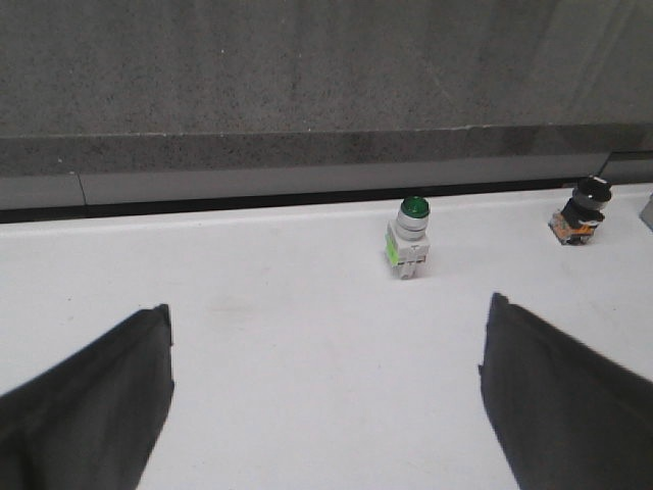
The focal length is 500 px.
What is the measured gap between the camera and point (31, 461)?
6.2cm

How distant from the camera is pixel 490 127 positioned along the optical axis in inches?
20.23

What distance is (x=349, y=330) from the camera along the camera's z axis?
42.7 centimetres

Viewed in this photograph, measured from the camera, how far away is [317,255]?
487mm

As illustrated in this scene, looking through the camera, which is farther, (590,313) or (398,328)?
(590,313)

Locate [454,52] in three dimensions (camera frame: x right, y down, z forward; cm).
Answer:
(16.3, -21.7, 64.4)

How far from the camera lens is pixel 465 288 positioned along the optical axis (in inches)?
18.84

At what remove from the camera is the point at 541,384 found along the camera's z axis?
8.8cm

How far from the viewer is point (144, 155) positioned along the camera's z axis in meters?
0.445

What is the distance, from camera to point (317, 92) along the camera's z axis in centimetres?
52.5

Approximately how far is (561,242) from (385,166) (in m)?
0.205

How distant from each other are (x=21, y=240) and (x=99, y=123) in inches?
5.11

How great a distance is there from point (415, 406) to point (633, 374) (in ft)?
1.080

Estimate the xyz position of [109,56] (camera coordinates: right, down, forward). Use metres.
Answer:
(-0.226, -0.172, 0.524)

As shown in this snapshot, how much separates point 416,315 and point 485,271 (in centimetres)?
9.9

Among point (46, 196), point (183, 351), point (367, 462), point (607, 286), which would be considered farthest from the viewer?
point (607, 286)

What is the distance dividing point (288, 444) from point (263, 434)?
1.9cm

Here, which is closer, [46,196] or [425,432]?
[425,432]

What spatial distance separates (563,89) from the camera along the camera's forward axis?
1.958ft

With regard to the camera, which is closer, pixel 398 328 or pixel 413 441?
pixel 413 441

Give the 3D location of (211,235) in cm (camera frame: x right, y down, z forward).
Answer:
(-11.3, 1.3, 48.9)

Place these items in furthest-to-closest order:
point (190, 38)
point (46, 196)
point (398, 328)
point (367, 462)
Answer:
point (190, 38), point (46, 196), point (398, 328), point (367, 462)
